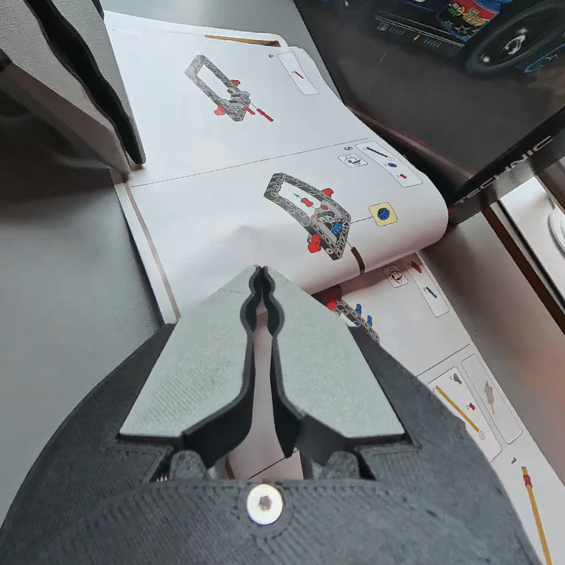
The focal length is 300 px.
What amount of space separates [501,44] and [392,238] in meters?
0.123

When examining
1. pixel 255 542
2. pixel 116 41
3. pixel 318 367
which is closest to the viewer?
pixel 255 542

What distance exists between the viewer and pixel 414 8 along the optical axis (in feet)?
0.758

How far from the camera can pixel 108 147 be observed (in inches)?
6.15

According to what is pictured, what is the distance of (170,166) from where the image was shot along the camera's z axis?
0.614 feet

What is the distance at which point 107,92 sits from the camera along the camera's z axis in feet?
0.501

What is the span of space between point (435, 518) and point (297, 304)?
6.8 centimetres

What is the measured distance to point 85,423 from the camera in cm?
6.1

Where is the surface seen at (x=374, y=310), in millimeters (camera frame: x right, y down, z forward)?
(58, 20, 197)

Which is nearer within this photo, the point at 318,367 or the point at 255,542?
the point at 255,542

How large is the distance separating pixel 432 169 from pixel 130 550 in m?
0.259

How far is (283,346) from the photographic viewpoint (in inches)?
3.45

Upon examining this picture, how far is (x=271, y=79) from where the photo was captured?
265 mm

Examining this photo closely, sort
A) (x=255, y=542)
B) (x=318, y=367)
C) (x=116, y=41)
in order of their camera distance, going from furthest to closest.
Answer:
(x=116, y=41) → (x=318, y=367) → (x=255, y=542)

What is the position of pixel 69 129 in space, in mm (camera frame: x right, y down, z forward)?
(-103, -73, 142)

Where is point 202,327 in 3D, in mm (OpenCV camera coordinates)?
(-26, 15, 93)

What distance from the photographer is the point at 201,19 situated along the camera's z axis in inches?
10.49

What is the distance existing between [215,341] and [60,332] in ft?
0.298

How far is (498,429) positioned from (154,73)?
334 millimetres

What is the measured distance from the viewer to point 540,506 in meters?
0.183
